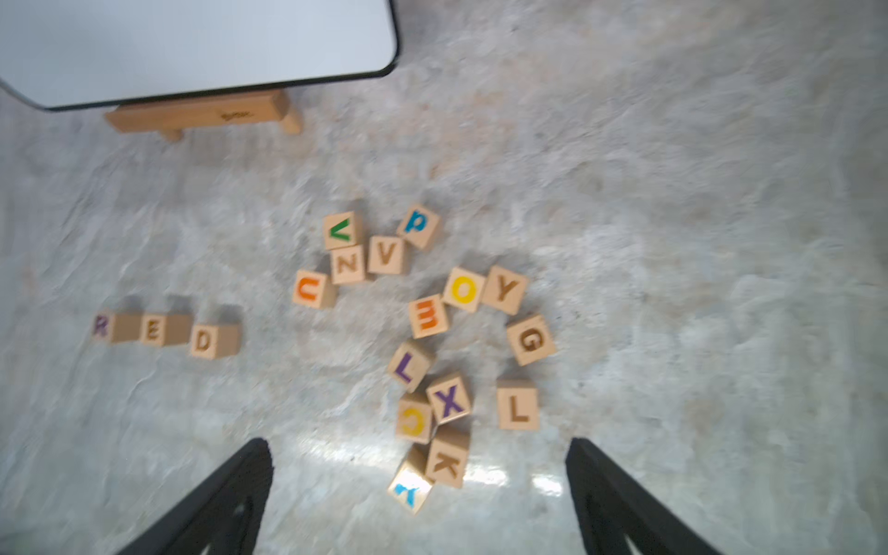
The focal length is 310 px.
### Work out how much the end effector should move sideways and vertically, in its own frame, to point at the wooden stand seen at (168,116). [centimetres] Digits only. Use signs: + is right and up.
-25.4, 8.4

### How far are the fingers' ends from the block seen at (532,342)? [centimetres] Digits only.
17.2

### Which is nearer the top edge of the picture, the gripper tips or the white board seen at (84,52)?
the white board seen at (84,52)

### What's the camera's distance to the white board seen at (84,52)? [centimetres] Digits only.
28.0

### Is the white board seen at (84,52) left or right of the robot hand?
left

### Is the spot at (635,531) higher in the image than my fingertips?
no

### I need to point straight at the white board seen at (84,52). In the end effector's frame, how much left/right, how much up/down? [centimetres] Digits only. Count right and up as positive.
-30.9, 13.3

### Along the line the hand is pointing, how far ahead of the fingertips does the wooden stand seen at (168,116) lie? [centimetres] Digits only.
27.4

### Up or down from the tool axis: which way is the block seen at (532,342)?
down

